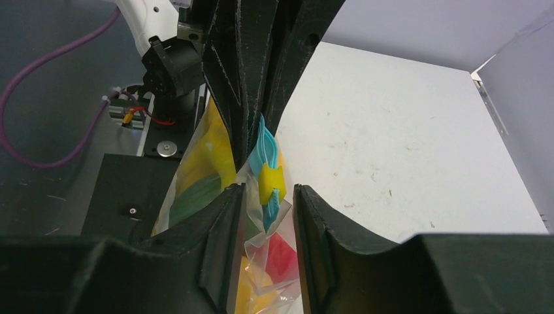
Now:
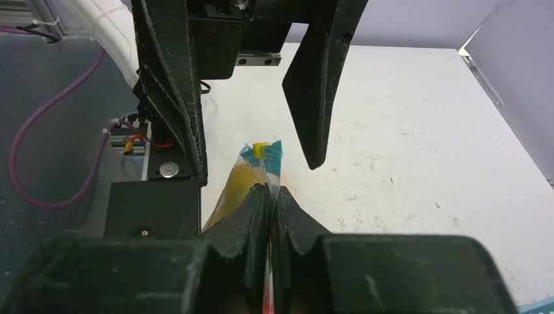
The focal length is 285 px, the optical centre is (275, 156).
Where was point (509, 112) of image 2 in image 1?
[512, 142]
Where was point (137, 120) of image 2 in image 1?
[136, 92]
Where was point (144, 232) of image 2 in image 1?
[132, 210]
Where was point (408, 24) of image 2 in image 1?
[427, 39]
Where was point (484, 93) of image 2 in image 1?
[490, 120]
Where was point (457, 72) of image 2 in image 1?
[467, 95]
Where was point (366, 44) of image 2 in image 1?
[380, 52]
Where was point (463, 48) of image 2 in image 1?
[476, 72]
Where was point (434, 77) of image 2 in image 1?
[445, 96]
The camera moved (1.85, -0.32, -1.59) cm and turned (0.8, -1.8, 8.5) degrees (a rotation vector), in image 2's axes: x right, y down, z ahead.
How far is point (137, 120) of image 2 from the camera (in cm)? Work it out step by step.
Same point in image 1: (136, 92)
Lens distortion: small
With the camera's turn undone = (136, 92) rotated by (-0.8, 1.8, -8.5) degrees = (140, 117)
Shift in x = 140 − 137 = 3 px, too small to triangulate
Depth by eye ≈ 50.8 cm
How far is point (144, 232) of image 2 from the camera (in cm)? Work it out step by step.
Same point in image 1: (132, 210)
Lens distortion: small
With the camera's turn undone = (132, 210) rotated by (-0.8, 1.8, -8.5) degrees = (152, 233)
Shift in x = 152 − 144 = 8 px, too small to triangulate
Depth by eye ≈ 41.0 cm
